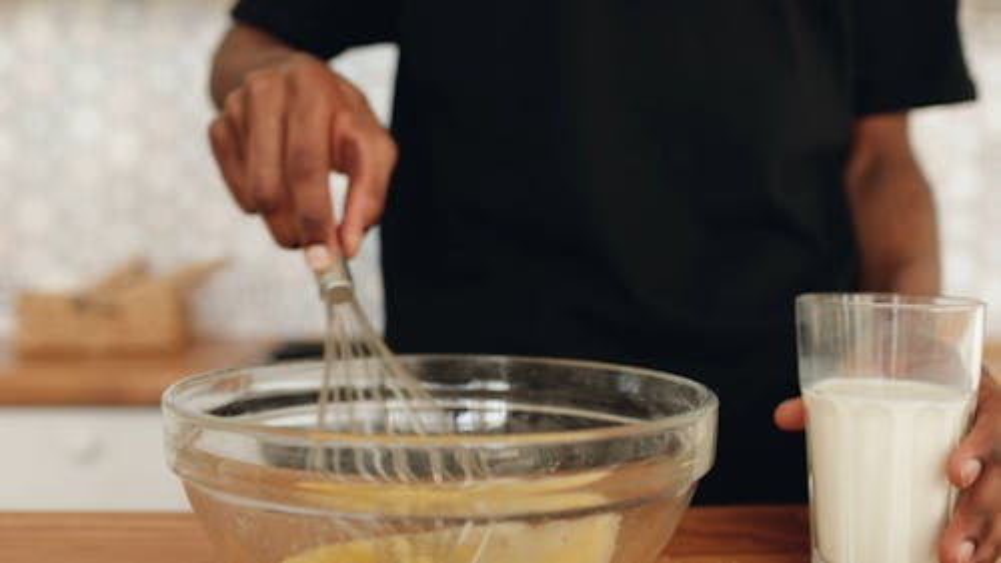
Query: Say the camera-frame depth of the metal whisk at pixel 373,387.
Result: around 85.9 centimeters
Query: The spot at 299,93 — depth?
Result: around 89.1 centimeters
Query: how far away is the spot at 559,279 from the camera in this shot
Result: around 113.5 centimeters
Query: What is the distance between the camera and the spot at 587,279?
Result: around 113.6 centimeters
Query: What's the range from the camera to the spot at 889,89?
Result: around 122.1 centimeters
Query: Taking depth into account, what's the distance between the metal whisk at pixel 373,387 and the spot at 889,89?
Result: around 52.3 centimeters
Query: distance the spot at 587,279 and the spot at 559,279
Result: around 1.8 centimeters
